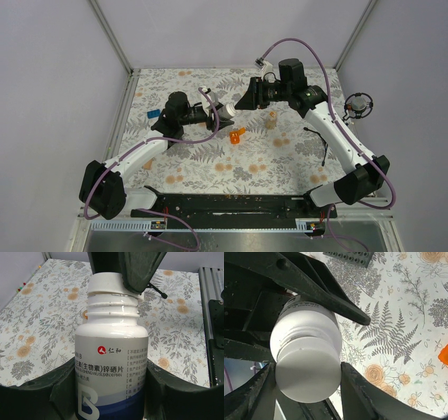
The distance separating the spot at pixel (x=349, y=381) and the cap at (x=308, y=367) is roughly 1.3 inches.
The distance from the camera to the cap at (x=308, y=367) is 5.4 inches.
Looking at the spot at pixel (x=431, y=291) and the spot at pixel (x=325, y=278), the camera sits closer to the spot at pixel (x=325, y=278).
